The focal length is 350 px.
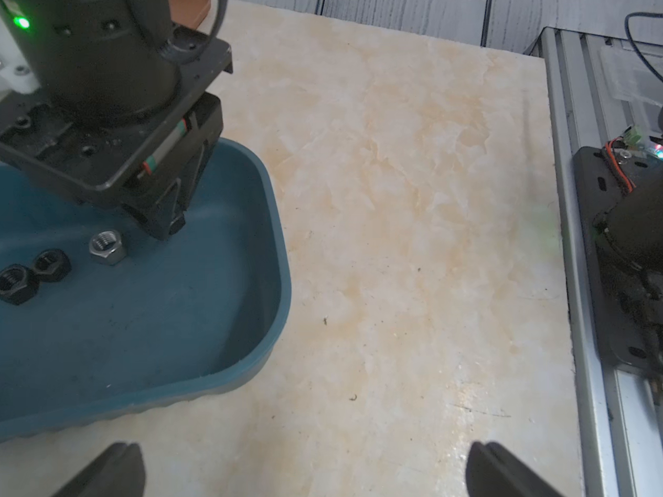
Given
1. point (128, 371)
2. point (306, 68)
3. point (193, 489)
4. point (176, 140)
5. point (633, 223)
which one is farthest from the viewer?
point (306, 68)

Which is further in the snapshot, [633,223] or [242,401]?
[633,223]

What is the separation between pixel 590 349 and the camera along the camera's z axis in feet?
0.861

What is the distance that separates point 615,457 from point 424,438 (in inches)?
4.49

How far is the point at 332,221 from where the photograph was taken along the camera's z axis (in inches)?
11.44

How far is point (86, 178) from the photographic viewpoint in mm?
119

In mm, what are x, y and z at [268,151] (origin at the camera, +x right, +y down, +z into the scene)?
(-60, -84, 323)

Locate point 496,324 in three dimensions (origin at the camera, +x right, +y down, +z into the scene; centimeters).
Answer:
(11.4, 5.0, 26.4)

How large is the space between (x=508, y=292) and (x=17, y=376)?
33.6 cm

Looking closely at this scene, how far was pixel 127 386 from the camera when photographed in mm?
203

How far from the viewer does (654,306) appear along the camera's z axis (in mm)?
266

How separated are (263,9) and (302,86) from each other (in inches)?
6.27

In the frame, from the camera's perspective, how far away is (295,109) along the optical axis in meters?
0.357

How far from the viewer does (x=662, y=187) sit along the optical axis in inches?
10.09

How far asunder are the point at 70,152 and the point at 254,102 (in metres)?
0.258

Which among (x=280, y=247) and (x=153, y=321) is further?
(x=153, y=321)

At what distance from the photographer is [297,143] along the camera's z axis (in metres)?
0.333
